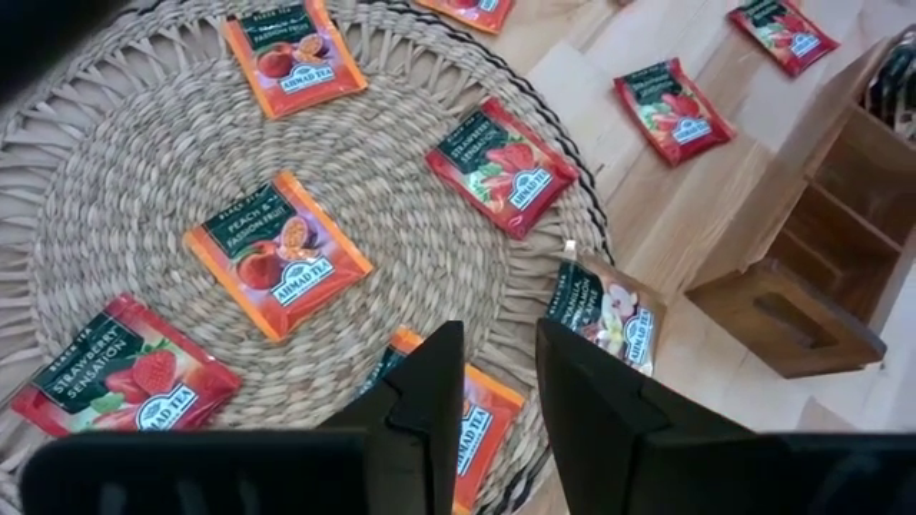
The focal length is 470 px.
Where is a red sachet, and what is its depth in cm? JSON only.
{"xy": [681, 123], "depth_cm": 32.2}
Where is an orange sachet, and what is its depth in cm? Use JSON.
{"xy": [288, 45], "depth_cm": 28.9}
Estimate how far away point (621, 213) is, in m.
0.30
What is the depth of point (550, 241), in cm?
27.7
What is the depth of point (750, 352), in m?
0.28
